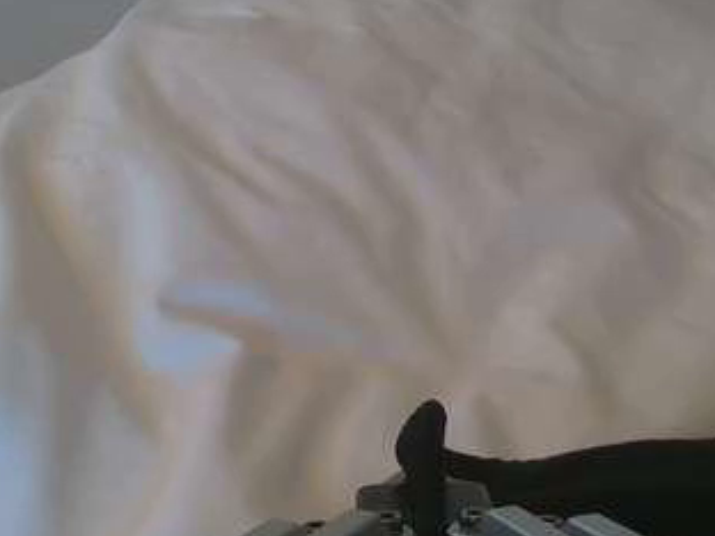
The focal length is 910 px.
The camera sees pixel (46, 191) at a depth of 343 mm.
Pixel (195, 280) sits 325 mm from the camera.
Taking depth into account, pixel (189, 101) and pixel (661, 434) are 256 mm apart.
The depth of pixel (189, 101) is 428 mm.
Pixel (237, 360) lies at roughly 299 mm from the camera.
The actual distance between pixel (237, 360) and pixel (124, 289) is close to 50 mm.
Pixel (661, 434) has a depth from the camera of 319 mm.
